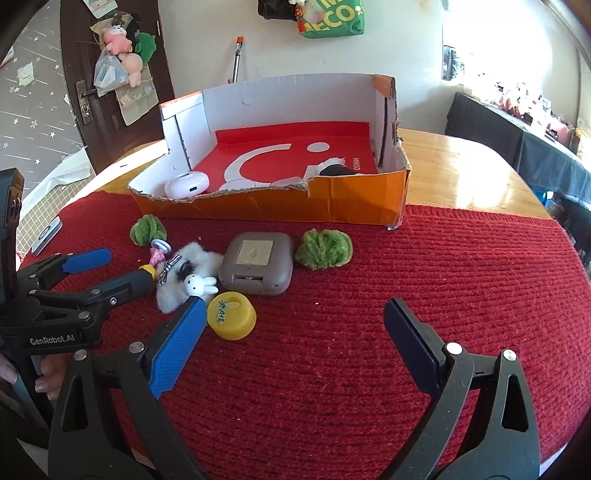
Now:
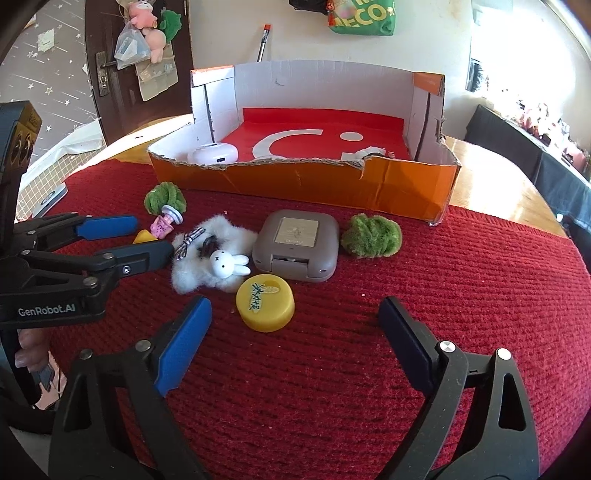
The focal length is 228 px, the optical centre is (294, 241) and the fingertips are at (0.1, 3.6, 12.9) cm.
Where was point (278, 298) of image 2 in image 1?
[239, 311]
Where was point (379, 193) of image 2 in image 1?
[331, 207]
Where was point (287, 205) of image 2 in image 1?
[252, 226]
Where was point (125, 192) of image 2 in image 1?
[114, 224]
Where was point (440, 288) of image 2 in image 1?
[395, 291]
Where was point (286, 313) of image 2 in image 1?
[246, 324]
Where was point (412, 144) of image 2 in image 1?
[377, 147]
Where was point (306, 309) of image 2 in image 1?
[266, 319]
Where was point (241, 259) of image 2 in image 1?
[209, 280]
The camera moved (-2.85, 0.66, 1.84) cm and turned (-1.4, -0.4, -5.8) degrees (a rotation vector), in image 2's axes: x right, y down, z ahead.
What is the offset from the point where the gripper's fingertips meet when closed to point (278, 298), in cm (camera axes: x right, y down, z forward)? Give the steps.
Match in image 1: (239, 311)
Lens distortion: too large to triangulate
Depth ≈ 11.2 cm
Right of the camera = (x - centre x) * depth / focal length = (278 - 294) * 11.2 / 228 = -0.8 cm
Down from the camera = (y - centre y) * depth / focal length = (298 - 241) * 11.2 / 228 = 2.8 cm
From the fingertips = (right, down, depth) - fingertips = (-0.8, 2.8, 11.2) - (0.1, 3.6, 12.9) = (-0.9, -0.8, -1.7) cm
Between the fingers? maybe
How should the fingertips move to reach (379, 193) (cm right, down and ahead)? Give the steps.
Match in image 1: (331, 207)
Lens distortion: too large to triangulate
Depth ≈ 14.9 cm
Right of the camera ≈ 6.0 cm
Down from the camera ≈ -3.4 cm
From the fingertips = (right, down, depth) - fingertips = (6.0, -3.4, 14.9) - (0.1, 3.6, 12.9) = (5.9, -7.0, 2.0) cm
Between the fingers? no
